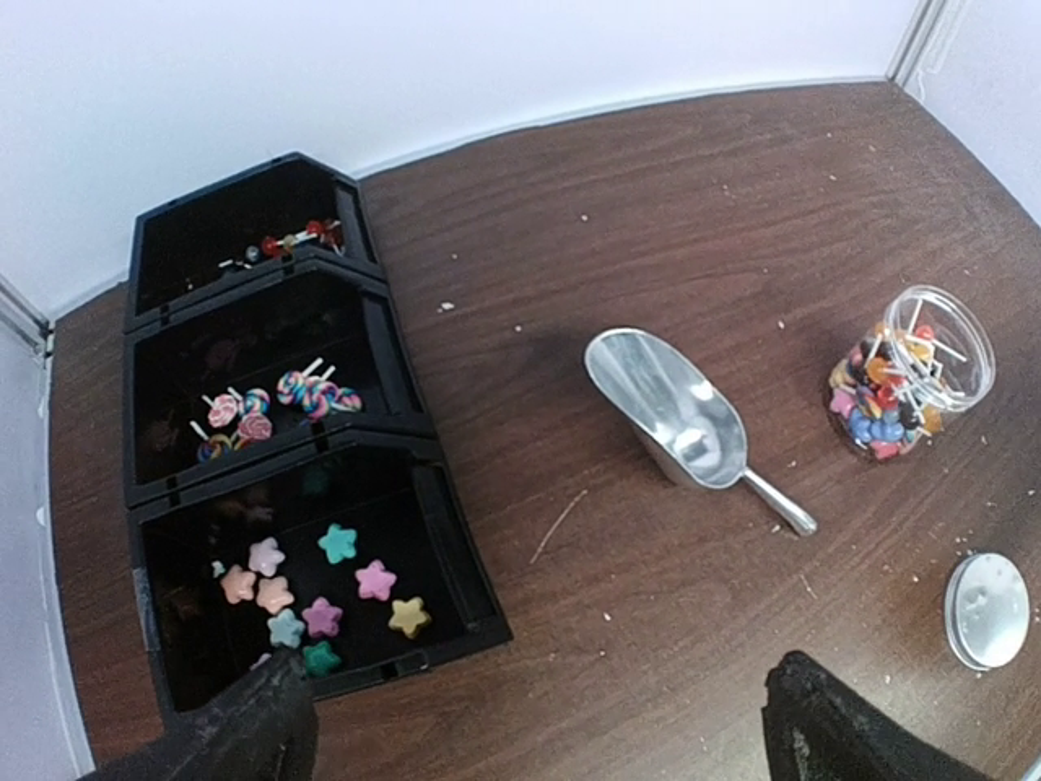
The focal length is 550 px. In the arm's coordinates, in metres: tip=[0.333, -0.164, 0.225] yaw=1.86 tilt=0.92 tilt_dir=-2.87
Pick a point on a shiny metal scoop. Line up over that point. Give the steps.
Shiny metal scoop: pixel (685, 422)
Where the gripper would land: (531, 682)
Gap right in the image ≈ 0.091 m
Gap up in the image ≈ 0.149 m
Image right, in the arm's axes = (cos(yaw), sin(yaw)) = (cos(1.86), sin(1.86)) = (-0.285, 0.958)
Image up, in the arm's axes = (-sin(yaw), cos(yaw)) = (-0.958, -0.285)
Move = gap right * image right + gap up * image up = 0.091 * (-0.285, 0.958) + 0.149 * (-0.958, -0.285) = (-0.169, 0.045) m
Goal = tip + move = (0.333, -0.164) + (-0.169, 0.045) = (0.164, -0.119) m
Length of the move = sqrt((-0.169)^2 + 0.045^2) = 0.175 m
Already lined up (within 0.02 m)? 0.175 >= 0.02, so no
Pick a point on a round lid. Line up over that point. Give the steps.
Round lid: pixel (988, 609)
Where the gripper would land: (531, 682)
Gap right in the image ≈ 0.321 m
Gap up in the image ≈ 0.011 m
Image right, in the arm's axes = (cos(yaw), sin(yaw)) = (cos(1.86), sin(1.86)) = (-0.285, 0.958)
Image up, in the arm's axes = (-sin(yaw), cos(yaw)) = (-0.958, -0.285)
Move = gap right * image right + gap up * image up = 0.321 * (-0.285, 0.958) + 0.011 * (-0.958, -0.285) = (-0.102, 0.304) m
Goal = tip + move = (0.333, -0.164) + (-0.102, 0.304) = (0.231, 0.140) m
Length of the move = sqrt((-0.102)^2 + 0.304^2) = 0.321 m
Already lined up (within 0.02 m)? 0.321 >= 0.02, so no
